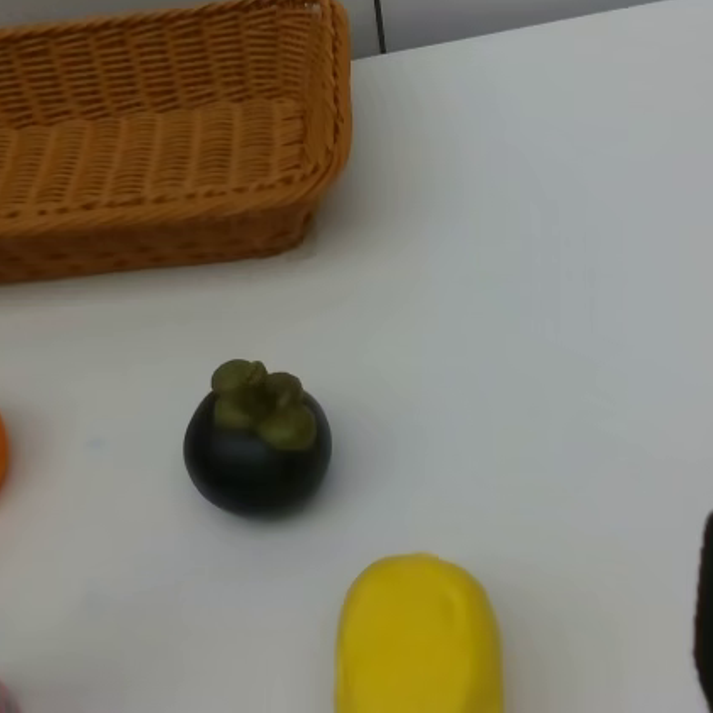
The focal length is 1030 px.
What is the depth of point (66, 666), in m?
0.408
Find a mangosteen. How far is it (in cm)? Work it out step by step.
Location: (259, 446)
Endpoints: (226, 509), (292, 377)
Apparent size = √((292 − 226)² + (509 − 377)²) = 148 px
Physical size ≈ 6.0 cm
Distance = focal length × physical size ÷ apparent size = 1030 × 6.0 ÷ 148 = 41.8 cm
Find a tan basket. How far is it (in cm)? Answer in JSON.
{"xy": [161, 138], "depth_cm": 66.4}
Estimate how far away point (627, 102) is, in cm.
61.4
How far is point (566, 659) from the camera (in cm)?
38.5
